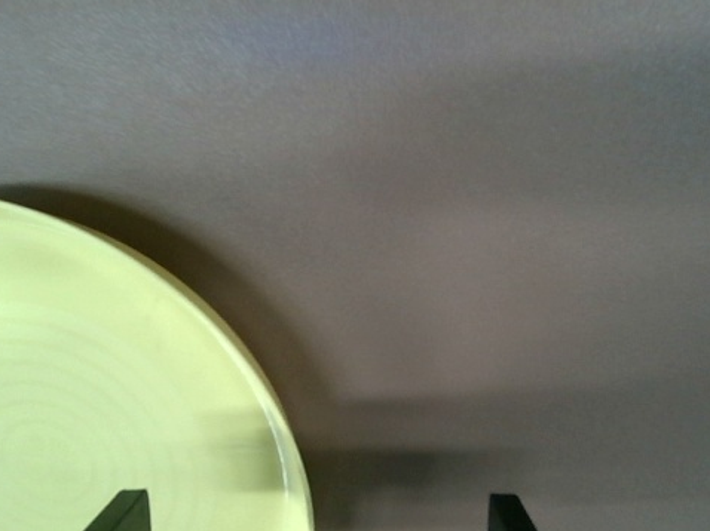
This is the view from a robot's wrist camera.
Camera distance of the yellow plate at pixel <64, 429>?
(A) 28.1 cm
(B) 17.4 cm
(C) 45.3 cm
Answer: (B)
What's the range from the camera to point <636, 297>?
(A) 14.4 cm
(B) 8.5 cm
Answer: (A)
Please determine how far apart point <474, 462> and point <297, 37> are.
(A) 6.6 cm
(B) 12.3 cm
Answer: (B)
Depth to point <476, 224>, please.
(A) 14.3 cm
(B) 8.7 cm
(C) 23.7 cm
(D) 5.3 cm
Answer: (A)
For point <474, 462> and point <418, 174>, which is farther from the camera?
(A) point <418, 174>
(B) point <474, 462>
Answer: (B)
Tell me if point <648, 208> is beyond 6.7 cm from the camera.
(A) No
(B) Yes
Answer: (B)
For this image, determine the depth of point <557, 12>.
(A) 12.8 cm
(B) 2.3 cm
(C) 7.2 cm
(D) 4.1 cm
Answer: (A)
